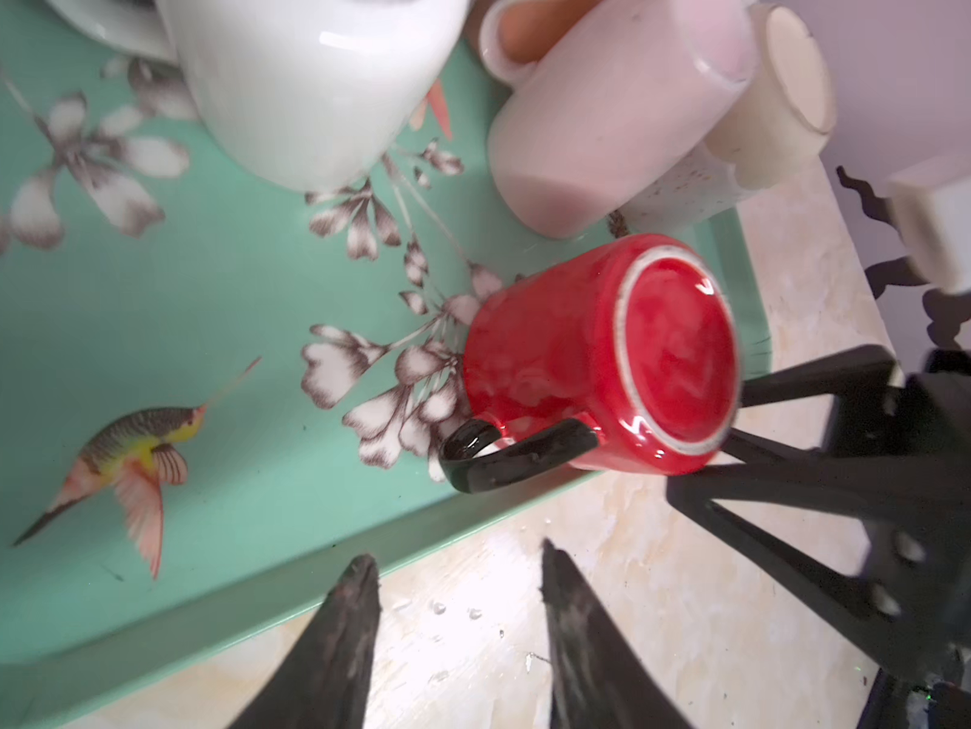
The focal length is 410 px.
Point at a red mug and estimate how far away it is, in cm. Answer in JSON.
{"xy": [601, 360], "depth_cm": 13.4}
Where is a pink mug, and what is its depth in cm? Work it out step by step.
Position in the image: (609, 110)
Edges: (568, 31), (671, 165)
Apparent size = √((671 − 568)² + (165 − 31)²) = 169 px
True size ≈ 7.2 cm
Depth = focal length × true size ÷ apparent size = 410 × 7.2 ÷ 169 = 17.5 cm
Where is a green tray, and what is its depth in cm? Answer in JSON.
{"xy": [116, 317], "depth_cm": 14.3}
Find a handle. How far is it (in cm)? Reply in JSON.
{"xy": [568, 438], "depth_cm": 13.5}
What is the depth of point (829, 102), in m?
0.220
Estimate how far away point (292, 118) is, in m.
0.129
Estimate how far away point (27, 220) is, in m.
0.136
